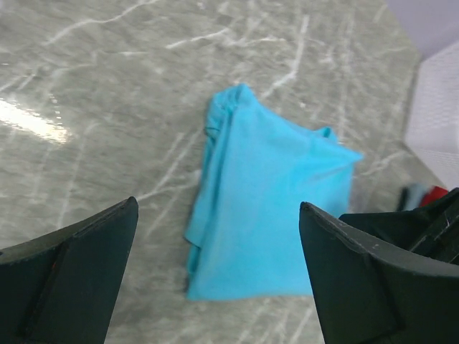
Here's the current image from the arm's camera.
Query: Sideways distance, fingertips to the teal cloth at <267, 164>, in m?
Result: 0.049 meters to the right
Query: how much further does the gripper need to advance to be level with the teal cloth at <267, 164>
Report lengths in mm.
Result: 135 millimeters
